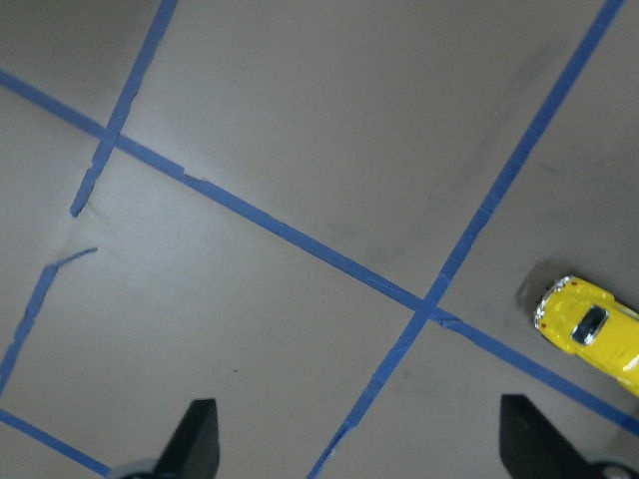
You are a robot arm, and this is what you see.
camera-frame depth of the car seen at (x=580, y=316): 290 millimetres
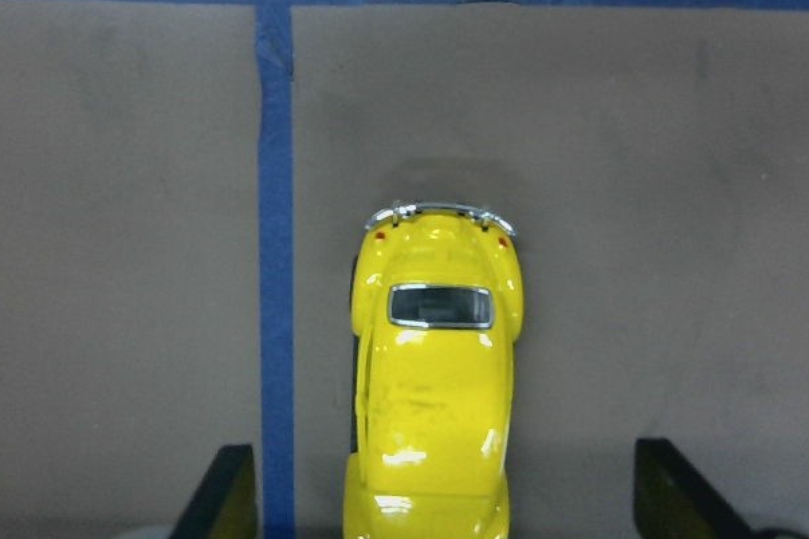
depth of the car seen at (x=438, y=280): 161 millimetres
